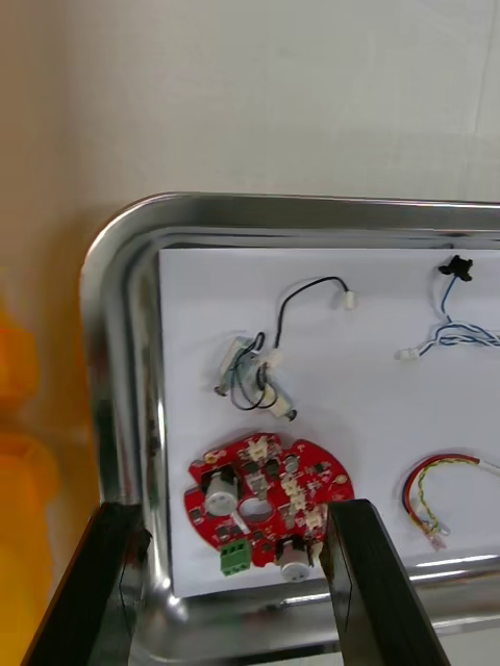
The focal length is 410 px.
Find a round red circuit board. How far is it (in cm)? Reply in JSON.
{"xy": [297, 486], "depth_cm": 21.3}
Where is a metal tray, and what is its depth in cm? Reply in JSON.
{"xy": [120, 285], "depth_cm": 16.2}
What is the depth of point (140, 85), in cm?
15.7
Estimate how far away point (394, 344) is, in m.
0.21
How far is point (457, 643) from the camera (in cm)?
31.1
